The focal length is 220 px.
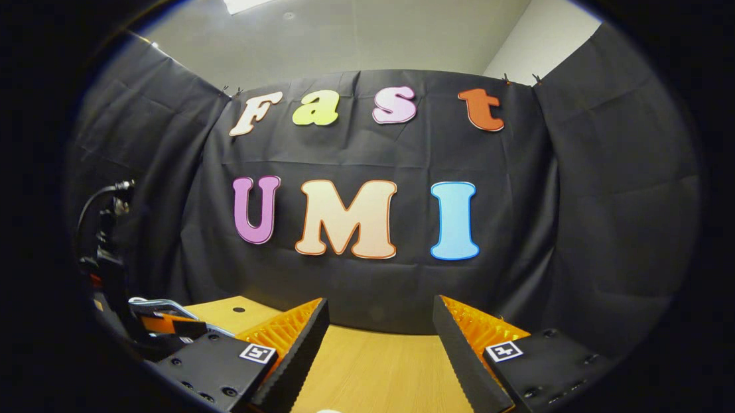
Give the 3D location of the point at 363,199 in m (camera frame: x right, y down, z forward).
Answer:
(-0.013, -0.030, 0.770)

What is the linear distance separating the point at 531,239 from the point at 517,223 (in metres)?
0.093

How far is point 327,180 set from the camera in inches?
31.49

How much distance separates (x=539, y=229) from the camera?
0.586m

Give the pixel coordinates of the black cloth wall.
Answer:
(595,192)

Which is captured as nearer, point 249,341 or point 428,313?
point 249,341

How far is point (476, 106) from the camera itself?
0.744 meters

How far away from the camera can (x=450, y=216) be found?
0.693 meters

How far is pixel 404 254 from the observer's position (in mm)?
701

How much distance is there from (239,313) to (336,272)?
1.631 feet

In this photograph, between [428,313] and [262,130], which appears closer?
[428,313]

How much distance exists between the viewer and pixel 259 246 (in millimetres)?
792

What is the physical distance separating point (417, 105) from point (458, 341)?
0.948 m

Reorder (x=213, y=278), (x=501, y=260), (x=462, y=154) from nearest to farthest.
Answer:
(x=501, y=260) → (x=462, y=154) → (x=213, y=278)

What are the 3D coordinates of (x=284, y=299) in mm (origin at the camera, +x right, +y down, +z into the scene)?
(-350, 433, 756)

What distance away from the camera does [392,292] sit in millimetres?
681

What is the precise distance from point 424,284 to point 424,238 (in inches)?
7.18

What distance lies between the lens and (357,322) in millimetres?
690
